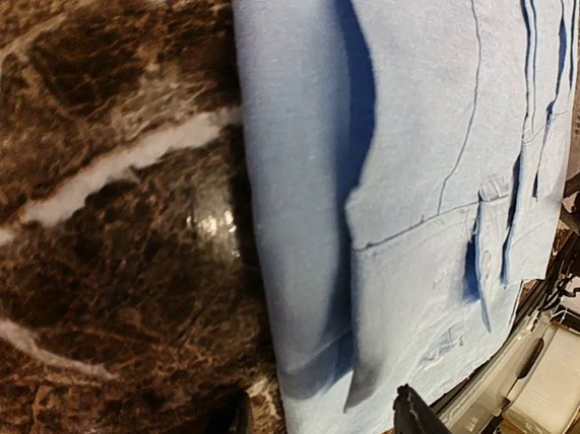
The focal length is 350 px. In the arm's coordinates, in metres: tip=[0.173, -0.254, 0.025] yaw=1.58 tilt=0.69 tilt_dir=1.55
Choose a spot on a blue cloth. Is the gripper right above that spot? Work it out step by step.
Blue cloth: at (407, 100)
Spot straight below the gripper: (312, 394)
Offset right in the picture: about 0.027 m
Offset up in the picture: about 0.082 m
Picture right, in the arm's axes = (cos(yaw), sin(yaw)) = (cos(1.58), sin(1.58)) = (-0.009, 1.000)
Picture up, in the arm's axes = (-sin(yaw), cos(yaw)) = (-1.000, -0.009)
Move = offset right * picture right + offset up * picture up = 0.027 * (-0.009, 1.000) + 0.082 * (-1.000, -0.009) = (-0.082, 0.026) m
Target = tip + move = (0.173, -0.254) + (-0.082, 0.026) = (0.091, -0.228) m
Distance to move = sqrt((-0.082)^2 + 0.026^2) = 0.086 m
Lined up (within 0.02 m)? 0.086 >= 0.02, so no
